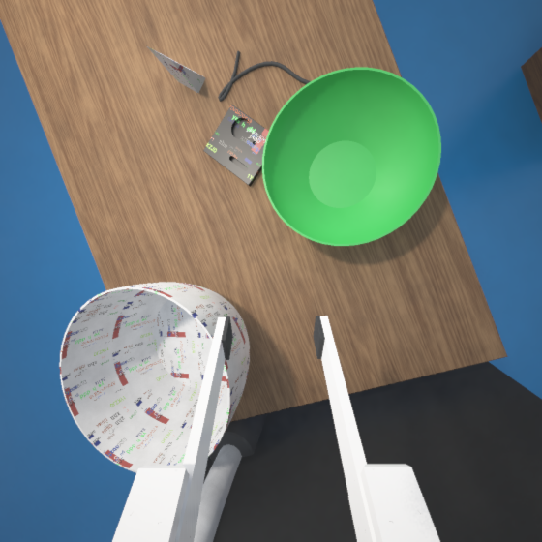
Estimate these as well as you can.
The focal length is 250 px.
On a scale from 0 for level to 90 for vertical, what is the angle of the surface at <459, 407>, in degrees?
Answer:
90
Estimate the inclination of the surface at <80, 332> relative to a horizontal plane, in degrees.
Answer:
89
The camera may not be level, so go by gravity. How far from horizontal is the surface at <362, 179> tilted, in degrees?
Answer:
0
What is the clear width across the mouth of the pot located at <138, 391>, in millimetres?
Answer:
247
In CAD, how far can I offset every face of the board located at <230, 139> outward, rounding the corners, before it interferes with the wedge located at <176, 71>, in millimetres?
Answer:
70
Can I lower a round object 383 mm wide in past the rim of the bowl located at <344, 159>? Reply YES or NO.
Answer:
NO.
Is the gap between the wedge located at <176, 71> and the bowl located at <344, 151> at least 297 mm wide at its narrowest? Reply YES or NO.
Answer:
NO.
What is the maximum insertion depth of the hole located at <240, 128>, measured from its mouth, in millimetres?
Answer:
8
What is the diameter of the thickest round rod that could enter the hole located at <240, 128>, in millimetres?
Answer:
34
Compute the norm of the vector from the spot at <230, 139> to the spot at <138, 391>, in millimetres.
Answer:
462
